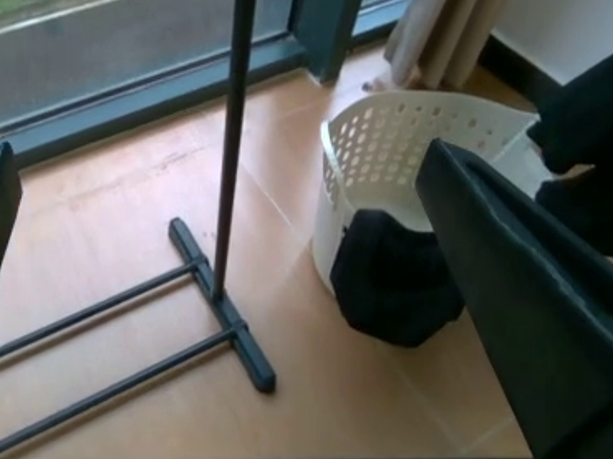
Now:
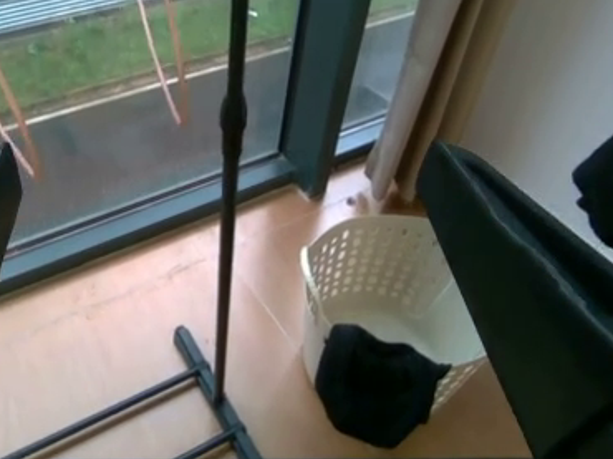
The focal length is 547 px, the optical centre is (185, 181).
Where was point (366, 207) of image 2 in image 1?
[387, 94]
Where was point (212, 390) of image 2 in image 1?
[211, 286]
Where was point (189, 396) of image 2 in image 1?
[185, 293]
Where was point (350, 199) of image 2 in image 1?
[366, 85]
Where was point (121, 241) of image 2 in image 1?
[110, 127]
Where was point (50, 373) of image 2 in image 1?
[31, 267]
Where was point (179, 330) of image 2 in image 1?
[174, 222]
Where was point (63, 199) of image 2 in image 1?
[43, 78]
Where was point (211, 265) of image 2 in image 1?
[210, 155]
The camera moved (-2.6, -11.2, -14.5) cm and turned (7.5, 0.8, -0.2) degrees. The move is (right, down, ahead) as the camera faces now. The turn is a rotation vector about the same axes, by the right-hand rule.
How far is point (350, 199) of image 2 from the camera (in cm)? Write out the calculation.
Same point in image 1: (366, 85)
Lens distortion: small
Without the rotation = (366, 85) rotated by (-7.5, -0.8, 0.2) degrees = (355, 158)
Shift in y = 158 − 199 = -41 px
Pixels from centre = 158 − 181 = -23 px
Depth = (focal length × move down − pixels from centre × move ahead) ÷ shift = (547 × (-11.2) − (-23) × (-14.5)) ÷ (-41) = (-6126.4 − 333.5) ÷ (-41) = -6459.9 ÷ (-41) = 157.6 cm
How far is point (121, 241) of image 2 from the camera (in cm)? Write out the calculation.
Same point in image 1: (110, 127)
Lens distortion: small
Without the rotation = (110, 127) rotated by (-7.5, -0.8, 0.2) degrees = (103, 198)
Shift in y = 198 − 241 = -43 px
Pixels from centre = 198 − 181 = 17 px
Depth = (focal length × move down − pixels from centre × move ahead) ÷ shift = (547 × (-11.2) − 17 × (-14.5)) ÷ (-43) = (-6126.4 − (-246.5)) ÷ (-43) = -5879.9 ÷ (-43) = 136.7 cm
